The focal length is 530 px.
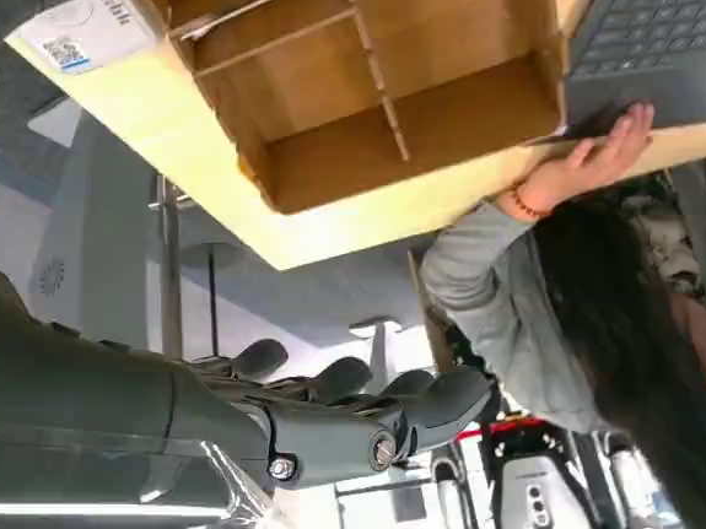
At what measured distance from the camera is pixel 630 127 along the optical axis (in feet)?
1.760

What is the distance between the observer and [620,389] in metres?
0.696

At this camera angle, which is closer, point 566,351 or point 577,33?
point 577,33

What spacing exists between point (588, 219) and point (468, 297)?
210 millimetres

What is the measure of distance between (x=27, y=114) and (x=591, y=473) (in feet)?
6.269

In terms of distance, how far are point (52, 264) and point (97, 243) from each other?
0.432 feet

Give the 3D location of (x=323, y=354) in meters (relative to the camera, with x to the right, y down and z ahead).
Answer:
(-0.202, 0.596, 3.541)

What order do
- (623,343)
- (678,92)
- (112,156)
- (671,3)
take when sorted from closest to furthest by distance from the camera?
(671,3)
(678,92)
(623,343)
(112,156)

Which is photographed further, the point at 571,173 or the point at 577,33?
the point at 571,173

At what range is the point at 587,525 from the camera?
1495 millimetres

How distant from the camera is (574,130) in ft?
1.849

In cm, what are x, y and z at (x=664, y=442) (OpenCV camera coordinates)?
(36.6, 21.0, 64.0)

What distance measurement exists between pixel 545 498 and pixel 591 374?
0.970m

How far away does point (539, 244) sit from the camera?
826 millimetres

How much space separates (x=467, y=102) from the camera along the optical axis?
0.343 meters

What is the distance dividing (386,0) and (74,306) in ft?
3.488

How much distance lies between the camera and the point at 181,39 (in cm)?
28.3

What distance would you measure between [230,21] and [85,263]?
3.393 feet

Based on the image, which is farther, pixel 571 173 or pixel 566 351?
pixel 566 351

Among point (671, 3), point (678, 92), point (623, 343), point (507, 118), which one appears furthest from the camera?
point (623, 343)

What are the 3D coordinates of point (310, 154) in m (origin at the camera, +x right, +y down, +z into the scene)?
(-0.030, -0.076, 0.366)

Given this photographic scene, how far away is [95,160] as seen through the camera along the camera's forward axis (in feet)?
4.293

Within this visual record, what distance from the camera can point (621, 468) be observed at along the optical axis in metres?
1.611
